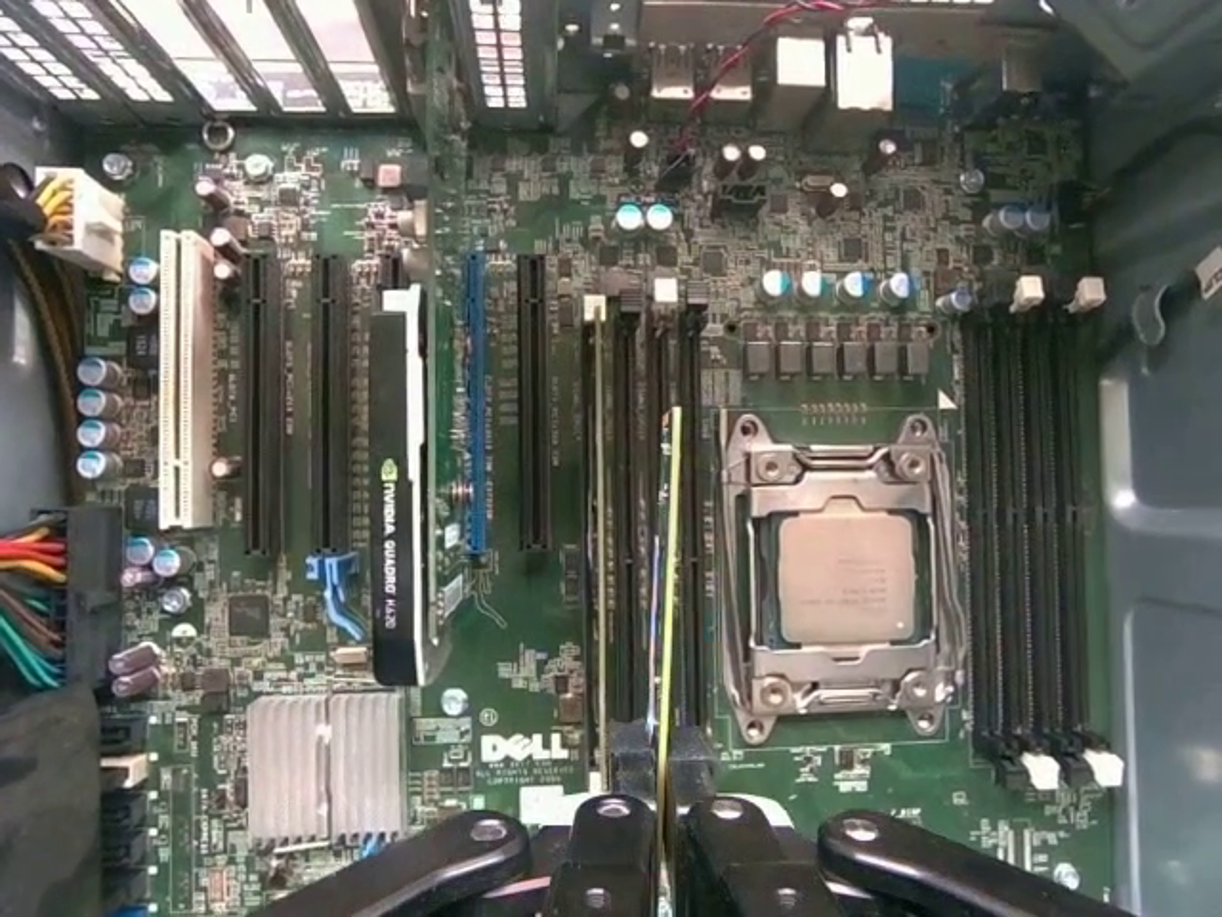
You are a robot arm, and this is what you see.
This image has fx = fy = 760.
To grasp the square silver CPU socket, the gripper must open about 4.4 cm.
